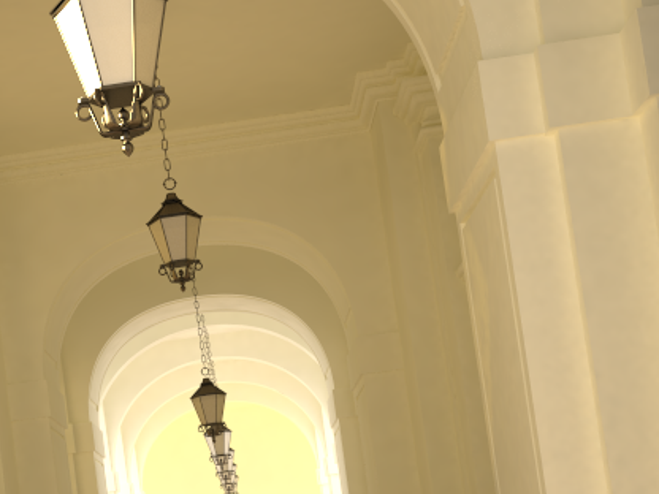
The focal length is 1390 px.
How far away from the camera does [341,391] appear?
20.2 meters

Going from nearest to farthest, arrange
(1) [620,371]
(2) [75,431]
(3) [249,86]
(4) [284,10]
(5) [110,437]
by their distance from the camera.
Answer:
(1) [620,371] → (4) [284,10] → (3) [249,86] → (2) [75,431] → (5) [110,437]

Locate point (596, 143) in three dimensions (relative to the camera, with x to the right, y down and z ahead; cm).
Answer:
(132, -49, 743)

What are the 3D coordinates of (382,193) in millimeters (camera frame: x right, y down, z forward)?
(567, -560, 15933)

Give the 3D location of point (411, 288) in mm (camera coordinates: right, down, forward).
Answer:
(847, 459, 14992)

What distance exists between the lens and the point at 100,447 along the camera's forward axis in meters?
20.7

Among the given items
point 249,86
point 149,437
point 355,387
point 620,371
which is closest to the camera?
point 620,371

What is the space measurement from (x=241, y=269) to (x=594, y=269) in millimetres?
13544

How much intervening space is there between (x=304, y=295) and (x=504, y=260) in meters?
13.0

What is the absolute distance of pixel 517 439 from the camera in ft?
25.2

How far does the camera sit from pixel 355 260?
1606 centimetres

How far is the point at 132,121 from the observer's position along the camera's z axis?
18.8 feet

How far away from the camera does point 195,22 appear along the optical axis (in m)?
13.2

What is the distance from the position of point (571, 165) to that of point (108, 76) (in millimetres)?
2688

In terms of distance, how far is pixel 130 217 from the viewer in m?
16.0

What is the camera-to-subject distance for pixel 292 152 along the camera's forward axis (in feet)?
53.5

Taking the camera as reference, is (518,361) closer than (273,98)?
Yes

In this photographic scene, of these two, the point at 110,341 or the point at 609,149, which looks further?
the point at 110,341

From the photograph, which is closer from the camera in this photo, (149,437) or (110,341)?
(110,341)

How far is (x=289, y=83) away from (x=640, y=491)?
8931mm

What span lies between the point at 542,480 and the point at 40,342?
955 centimetres

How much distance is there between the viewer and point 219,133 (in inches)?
637

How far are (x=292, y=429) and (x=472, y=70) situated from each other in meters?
34.9
